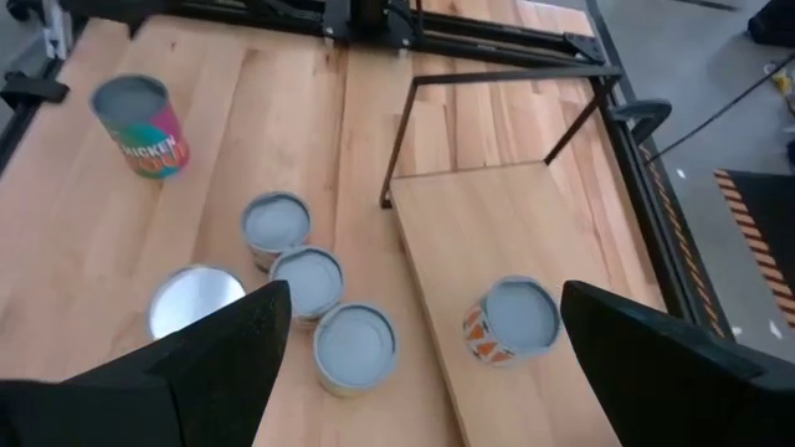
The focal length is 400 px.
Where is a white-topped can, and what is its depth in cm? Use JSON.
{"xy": [277, 219], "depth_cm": 37.6}
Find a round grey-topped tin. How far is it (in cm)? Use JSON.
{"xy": [200, 289], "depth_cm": 28.8}
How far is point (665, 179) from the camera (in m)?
1.848
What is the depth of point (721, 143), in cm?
207.3
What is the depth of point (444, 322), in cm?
36.5
